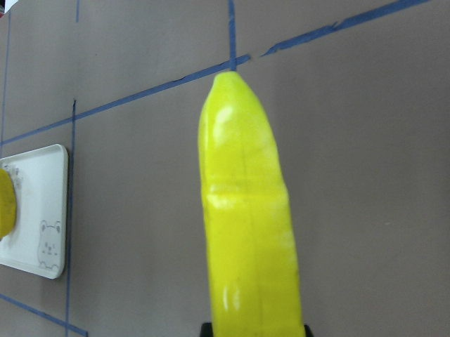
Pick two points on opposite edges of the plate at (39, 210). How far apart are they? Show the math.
Real size ≈ 27.4 cm
Edge pixels: (34, 150), (34, 274)
Size in the image = 274 - 150 = 124 px
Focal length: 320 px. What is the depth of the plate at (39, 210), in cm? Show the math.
Distance = focal length * real size / size in the image = 320 * 27.4 / 124 = 70.7 cm
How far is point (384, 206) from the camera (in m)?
0.291
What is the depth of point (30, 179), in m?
0.753
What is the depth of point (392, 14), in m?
0.298
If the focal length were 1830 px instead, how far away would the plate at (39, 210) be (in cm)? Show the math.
Distance = focal length * real size / size in the image = 1830 * 27.4 / 124 = 404.4 cm
